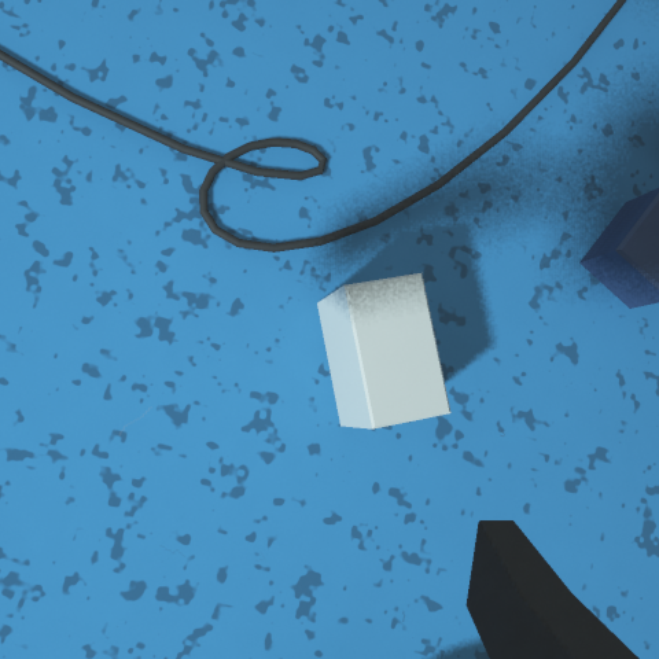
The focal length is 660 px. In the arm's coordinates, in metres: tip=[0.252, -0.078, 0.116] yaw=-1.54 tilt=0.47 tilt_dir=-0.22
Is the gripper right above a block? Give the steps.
Block: pixel (383, 353)
Spot straight below the gripper: (171, 481)
Gap right in the image ≈ 0.073 m
Gap up in the image ≈ 0.049 m
Image right, in the arm's axes = (cos(yaw), sin(yaw)) = (cos(-1.54), sin(-1.54)) = (0.031, -1.000)
Image up, in the arm's axes = (-sin(yaw), cos(yaw)) = (1.000, 0.031)
Move = gap right × image right + gap up × image up = 0.073 × (0.031, -1.000) + 0.049 × (1.000, 0.031) = (0.051, -0.071) m
Target = tip + move = (0.252, -0.078) + (0.051, -0.071) = (0.303, -0.149) m
Distance to move = √(0.051² + (-0.071)²) = 0.087 m
Lined up (within 0.02 m)? 0.087 ≥ 0.02, so no
